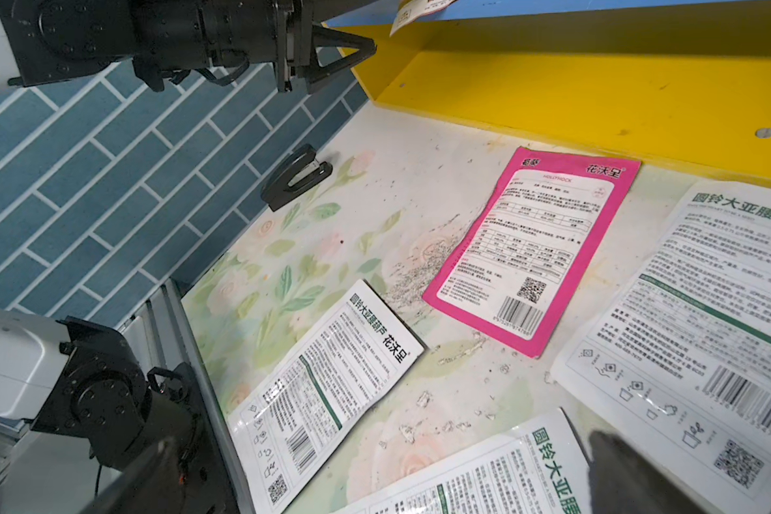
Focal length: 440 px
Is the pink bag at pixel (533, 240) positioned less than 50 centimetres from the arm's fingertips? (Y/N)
Y.
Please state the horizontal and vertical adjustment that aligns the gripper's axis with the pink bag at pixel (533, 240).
12.9 centimetres to the right, then 9.6 centimetres down.
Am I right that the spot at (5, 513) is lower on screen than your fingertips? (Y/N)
Y.
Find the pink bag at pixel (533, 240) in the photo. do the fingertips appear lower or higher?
Lower.
